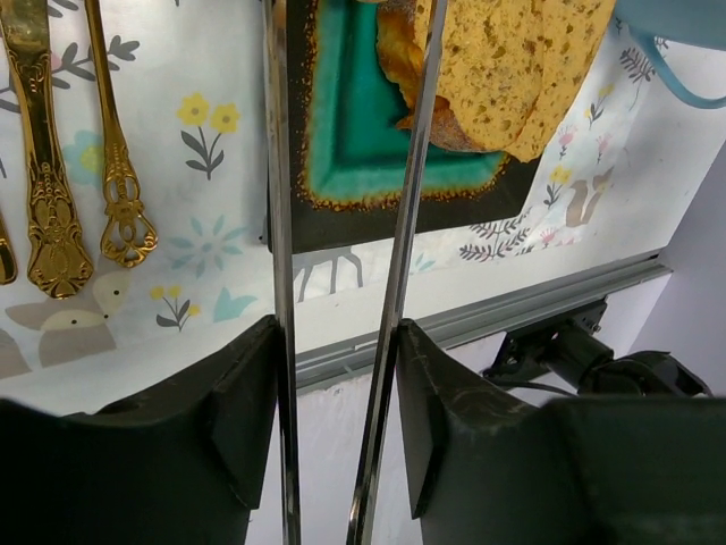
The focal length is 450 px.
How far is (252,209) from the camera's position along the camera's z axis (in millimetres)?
245

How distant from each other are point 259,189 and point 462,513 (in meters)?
0.204

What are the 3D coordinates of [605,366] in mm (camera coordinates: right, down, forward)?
(272, 97, 479)

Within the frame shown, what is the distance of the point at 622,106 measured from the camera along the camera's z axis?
38.7cm

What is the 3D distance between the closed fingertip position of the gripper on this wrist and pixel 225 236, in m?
0.122

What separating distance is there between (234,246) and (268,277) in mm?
33

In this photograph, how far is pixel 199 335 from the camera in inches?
10.63

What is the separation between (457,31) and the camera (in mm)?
210

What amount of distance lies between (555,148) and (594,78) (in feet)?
0.189

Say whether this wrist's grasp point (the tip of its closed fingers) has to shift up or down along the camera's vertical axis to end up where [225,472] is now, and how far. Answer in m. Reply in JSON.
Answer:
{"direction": "down", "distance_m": 0.023}

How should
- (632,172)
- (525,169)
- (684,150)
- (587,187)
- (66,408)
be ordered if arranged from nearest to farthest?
1. (66,408)
2. (525,169)
3. (587,187)
4. (632,172)
5. (684,150)

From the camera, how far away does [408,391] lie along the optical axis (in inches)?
4.64

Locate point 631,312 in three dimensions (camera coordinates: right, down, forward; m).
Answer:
(0.425, 0.055, 0.678)

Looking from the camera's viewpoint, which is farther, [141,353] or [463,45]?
[141,353]

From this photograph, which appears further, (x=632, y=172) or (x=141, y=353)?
(x=632, y=172)

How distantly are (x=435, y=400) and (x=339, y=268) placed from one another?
0.226 meters

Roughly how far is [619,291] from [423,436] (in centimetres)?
61.3

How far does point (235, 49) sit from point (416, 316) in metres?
0.254

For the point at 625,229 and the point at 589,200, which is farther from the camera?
the point at 625,229

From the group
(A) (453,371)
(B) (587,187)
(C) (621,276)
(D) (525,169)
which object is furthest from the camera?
(C) (621,276)

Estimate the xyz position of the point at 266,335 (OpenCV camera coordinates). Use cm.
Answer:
(-2.5, 1.7, 12.8)

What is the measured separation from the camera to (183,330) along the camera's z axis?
0.262 metres

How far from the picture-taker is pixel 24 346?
21.7 cm

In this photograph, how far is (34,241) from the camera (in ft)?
0.636

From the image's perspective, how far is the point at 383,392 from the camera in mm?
139

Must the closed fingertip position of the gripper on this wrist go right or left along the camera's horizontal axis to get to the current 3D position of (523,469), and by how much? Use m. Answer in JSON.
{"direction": "right", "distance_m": 0.023}

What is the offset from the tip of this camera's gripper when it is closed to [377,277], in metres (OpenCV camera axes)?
(0.022, -0.016, 0.179)
